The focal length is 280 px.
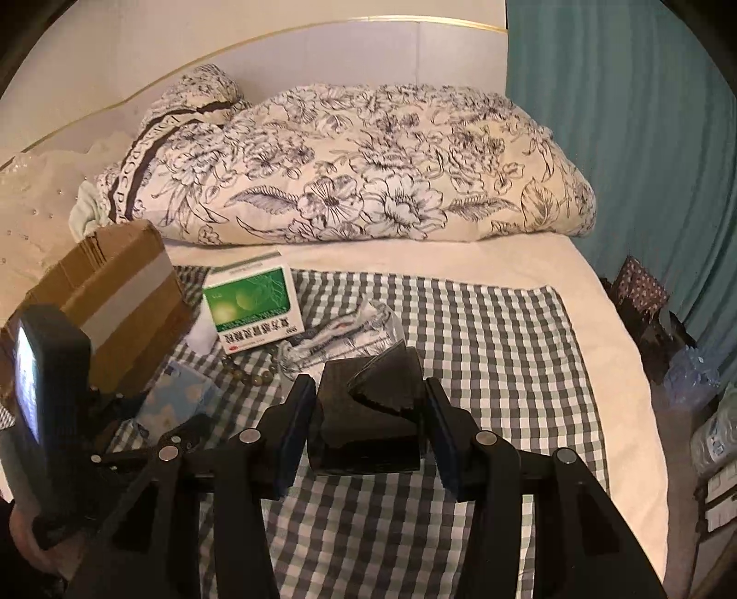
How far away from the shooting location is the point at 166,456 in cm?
6.1

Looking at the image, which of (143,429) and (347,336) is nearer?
(143,429)

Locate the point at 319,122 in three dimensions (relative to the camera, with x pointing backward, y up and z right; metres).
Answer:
(-0.518, 0.409, -0.106)

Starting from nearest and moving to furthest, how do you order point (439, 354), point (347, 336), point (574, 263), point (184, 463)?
point (184, 463) < point (347, 336) < point (439, 354) < point (574, 263)

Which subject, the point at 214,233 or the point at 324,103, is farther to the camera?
the point at 324,103

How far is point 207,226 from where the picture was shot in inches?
17.30

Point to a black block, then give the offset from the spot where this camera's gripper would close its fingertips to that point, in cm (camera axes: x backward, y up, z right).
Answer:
(368, 414), offset (2.4, -0.4, -0.1)

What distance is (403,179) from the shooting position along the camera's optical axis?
412mm

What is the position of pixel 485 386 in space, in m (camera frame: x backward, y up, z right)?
(-0.252, -0.074, 0.113)

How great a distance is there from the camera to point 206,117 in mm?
550

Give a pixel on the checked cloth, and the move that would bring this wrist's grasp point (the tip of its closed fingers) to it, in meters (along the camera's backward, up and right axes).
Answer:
(484,332), offset (-0.174, 0.011, 0.130)

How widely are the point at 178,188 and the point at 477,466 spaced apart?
591mm

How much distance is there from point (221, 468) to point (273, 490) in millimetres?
16

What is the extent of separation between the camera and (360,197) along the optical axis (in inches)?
16.31

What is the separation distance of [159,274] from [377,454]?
0.319 meters

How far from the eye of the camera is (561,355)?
0.843ft

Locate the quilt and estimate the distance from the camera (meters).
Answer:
(346, 170), 0.423 meters

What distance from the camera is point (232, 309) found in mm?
256

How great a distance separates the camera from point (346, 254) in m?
0.443

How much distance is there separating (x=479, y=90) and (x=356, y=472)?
822mm
